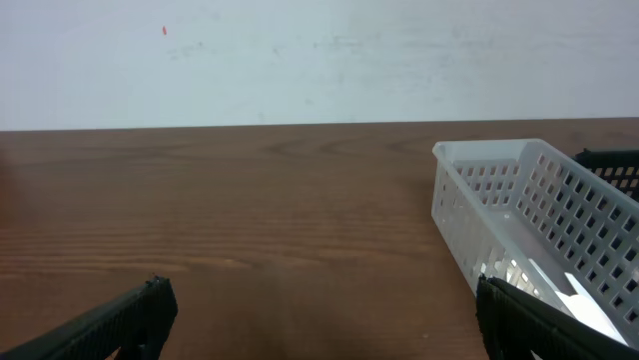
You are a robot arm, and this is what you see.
By how much should the gripper move forward to bring its tips level with the white basket @ (524, 208)?
A) 249 millimetres
B) 129 millimetres
-> A) 249 millimetres
Operator check: the white basket @ (524, 208) left or right of TCP?
A) right
B) left
-> A) right
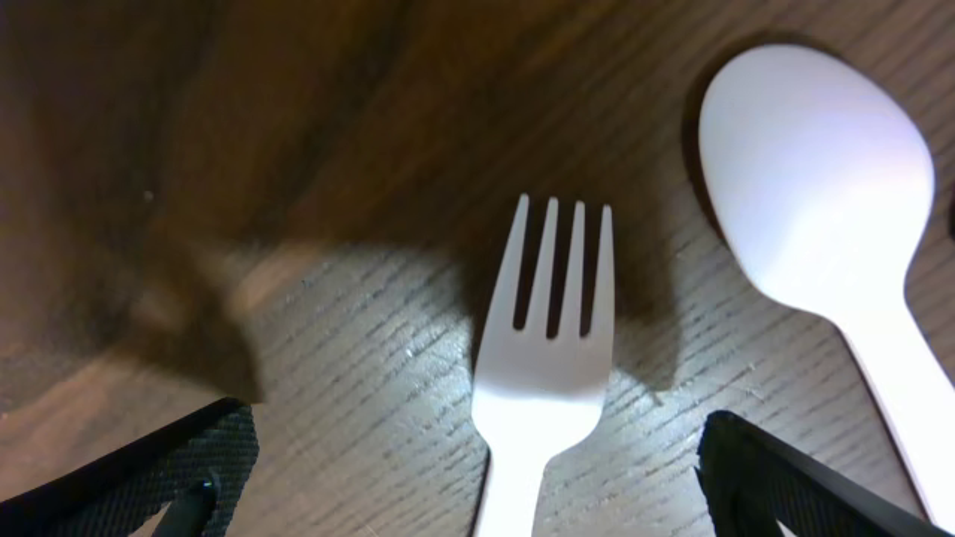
By how much should the gripper move forward to bring its tips level with the spoon @ (816, 158)?
-> 10 millimetres
Operator check: the spoon @ (816, 158) left or right of TCP?
A) right
B) left
-> A) right
